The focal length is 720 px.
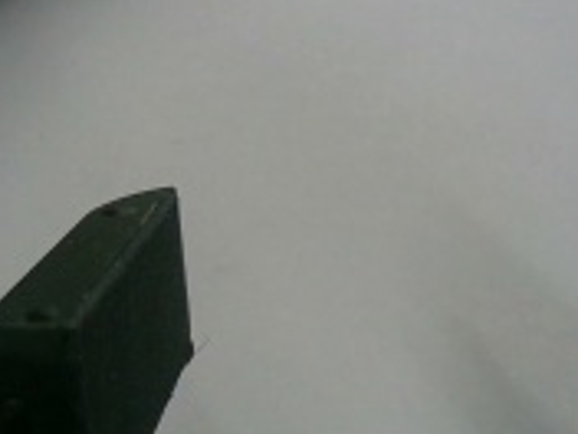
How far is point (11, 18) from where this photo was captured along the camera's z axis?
1.122 feet

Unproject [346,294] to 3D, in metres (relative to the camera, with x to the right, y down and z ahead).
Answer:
(0.016, 0.021, 0.189)

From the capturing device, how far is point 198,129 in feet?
0.818

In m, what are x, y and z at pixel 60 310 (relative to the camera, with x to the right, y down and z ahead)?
(-0.023, 0.009, 0.074)

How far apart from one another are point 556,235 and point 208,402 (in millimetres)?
99

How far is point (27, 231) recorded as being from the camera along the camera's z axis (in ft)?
0.823

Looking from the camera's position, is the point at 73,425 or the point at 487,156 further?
the point at 487,156

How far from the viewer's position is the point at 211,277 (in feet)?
0.685

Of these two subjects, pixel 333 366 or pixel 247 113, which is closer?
pixel 333 366

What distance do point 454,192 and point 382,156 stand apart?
0.028m

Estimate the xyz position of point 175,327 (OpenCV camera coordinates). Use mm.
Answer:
(-15, 15, 101)

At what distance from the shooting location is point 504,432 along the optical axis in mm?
151

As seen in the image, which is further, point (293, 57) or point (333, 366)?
point (293, 57)

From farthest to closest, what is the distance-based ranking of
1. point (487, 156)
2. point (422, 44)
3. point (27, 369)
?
point (422, 44)
point (487, 156)
point (27, 369)

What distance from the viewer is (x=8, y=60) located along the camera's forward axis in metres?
0.322

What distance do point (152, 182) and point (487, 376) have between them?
0.131 m

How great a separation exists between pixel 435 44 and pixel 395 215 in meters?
0.067

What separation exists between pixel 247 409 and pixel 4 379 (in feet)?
0.369

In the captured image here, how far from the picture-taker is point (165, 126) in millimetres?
257

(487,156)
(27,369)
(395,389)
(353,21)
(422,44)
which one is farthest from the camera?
(353,21)

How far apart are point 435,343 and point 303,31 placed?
5.34 inches

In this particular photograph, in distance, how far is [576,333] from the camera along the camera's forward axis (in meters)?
0.158

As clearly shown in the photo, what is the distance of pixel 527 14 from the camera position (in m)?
0.224
